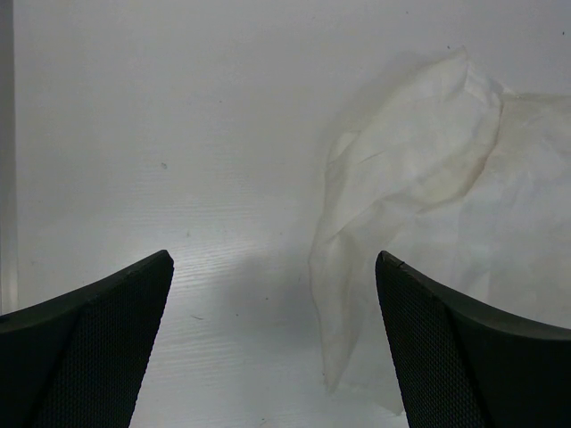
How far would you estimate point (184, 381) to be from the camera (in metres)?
0.355

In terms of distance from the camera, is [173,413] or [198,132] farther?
[198,132]

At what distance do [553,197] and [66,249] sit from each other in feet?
1.679

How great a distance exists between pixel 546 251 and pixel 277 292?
319 millimetres

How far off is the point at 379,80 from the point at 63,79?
0.369 meters

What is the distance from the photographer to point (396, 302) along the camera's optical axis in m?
0.118

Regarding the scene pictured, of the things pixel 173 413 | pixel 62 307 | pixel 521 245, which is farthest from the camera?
pixel 521 245

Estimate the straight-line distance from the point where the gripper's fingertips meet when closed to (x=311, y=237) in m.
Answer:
0.246

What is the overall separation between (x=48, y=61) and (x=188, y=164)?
0.198 metres

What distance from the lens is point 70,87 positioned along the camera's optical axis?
1.277 ft

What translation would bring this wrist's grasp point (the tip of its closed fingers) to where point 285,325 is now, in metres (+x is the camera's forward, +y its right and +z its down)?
(0.225, 0.007, 0.099)

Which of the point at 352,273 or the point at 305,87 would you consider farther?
the point at 305,87

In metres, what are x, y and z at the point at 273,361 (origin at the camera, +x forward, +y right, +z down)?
(0.368, -0.013, 0.152)

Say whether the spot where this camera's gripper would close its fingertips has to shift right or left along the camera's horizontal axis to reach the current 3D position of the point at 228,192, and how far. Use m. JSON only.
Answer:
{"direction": "left", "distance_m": 0.057}

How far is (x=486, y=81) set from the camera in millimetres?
449

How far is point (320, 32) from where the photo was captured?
17.07 inches

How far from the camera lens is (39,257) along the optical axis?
359 millimetres

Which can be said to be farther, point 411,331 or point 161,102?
point 161,102

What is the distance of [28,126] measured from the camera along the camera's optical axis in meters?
0.378

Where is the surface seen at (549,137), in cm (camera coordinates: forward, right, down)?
(35.9, 27.3, -8.3)

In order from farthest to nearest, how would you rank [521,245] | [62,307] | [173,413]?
[521,245]
[173,413]
[62,307]

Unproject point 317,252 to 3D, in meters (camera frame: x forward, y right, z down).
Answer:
(0.390, 0.035, 0.039)

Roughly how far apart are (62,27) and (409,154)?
0.424m

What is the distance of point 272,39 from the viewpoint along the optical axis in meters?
0.425

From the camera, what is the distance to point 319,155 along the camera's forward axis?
408 mm

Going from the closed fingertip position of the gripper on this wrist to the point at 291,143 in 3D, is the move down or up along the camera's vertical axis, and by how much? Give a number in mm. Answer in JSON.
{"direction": "up", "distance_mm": 103}
